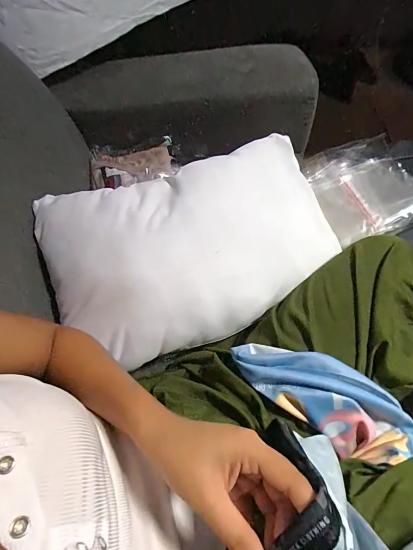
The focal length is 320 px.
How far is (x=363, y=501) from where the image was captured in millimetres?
338

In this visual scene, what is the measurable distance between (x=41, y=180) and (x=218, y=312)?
48.4cm

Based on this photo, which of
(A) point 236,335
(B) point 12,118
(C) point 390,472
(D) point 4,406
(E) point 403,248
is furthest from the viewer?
(B) point 12,118

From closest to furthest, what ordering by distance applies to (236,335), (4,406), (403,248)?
(4,406) → (403,248) → (236,335)

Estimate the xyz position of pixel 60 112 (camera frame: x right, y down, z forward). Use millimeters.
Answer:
(-286, -317, 621)

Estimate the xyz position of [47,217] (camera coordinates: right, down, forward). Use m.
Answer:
(-0.223, -0.081, 0.444)

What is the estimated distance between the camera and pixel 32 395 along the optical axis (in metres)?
0.23

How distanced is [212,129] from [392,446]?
2.171 feet

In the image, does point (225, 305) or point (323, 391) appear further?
point (225, 305)

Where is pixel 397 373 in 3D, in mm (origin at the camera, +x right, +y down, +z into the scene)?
(244, 125, 405)

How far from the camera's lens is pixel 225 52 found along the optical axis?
0.70 meters

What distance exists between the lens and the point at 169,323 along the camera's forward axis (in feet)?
1.41

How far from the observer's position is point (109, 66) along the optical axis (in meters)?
0.59

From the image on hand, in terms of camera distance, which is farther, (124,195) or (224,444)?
(124,195)

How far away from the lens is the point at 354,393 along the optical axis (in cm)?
38.7

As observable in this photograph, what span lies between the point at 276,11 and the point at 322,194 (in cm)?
52.3

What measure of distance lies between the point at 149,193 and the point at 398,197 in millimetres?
468

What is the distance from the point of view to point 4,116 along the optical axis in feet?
1.90

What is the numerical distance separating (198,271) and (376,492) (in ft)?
1.07

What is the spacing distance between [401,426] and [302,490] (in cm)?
33.2

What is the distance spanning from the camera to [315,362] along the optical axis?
39.3cm

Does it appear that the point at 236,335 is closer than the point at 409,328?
No

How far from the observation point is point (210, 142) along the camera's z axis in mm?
724
